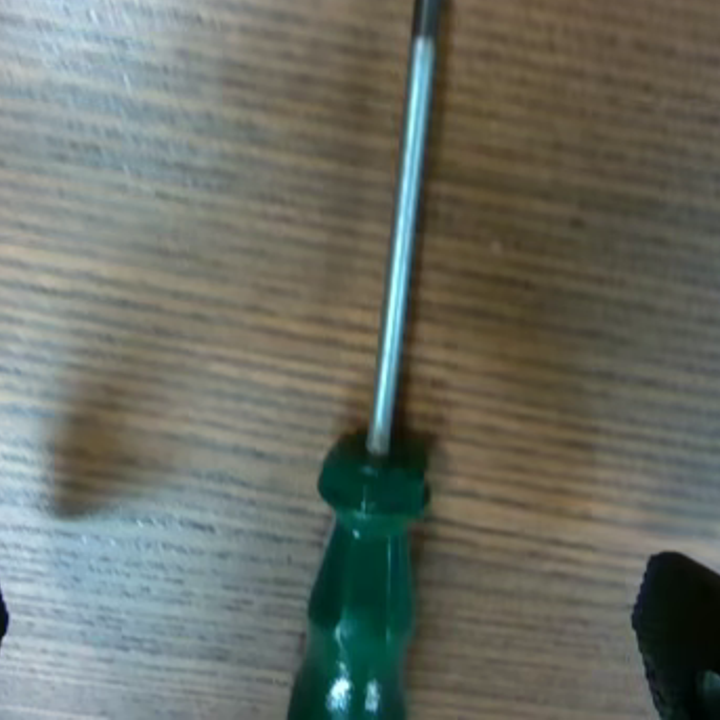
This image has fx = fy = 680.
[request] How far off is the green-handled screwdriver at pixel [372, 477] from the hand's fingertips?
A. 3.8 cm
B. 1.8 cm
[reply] B
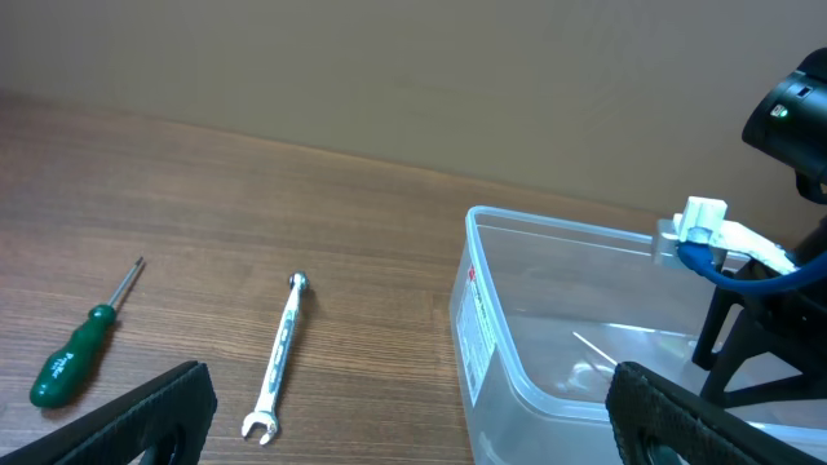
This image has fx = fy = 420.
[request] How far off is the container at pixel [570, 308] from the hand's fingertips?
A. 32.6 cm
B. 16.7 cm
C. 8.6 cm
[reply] A
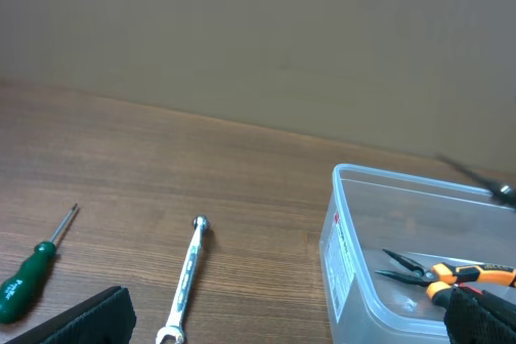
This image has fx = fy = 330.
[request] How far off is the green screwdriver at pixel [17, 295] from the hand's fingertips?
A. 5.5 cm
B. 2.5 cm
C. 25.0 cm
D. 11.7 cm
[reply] C
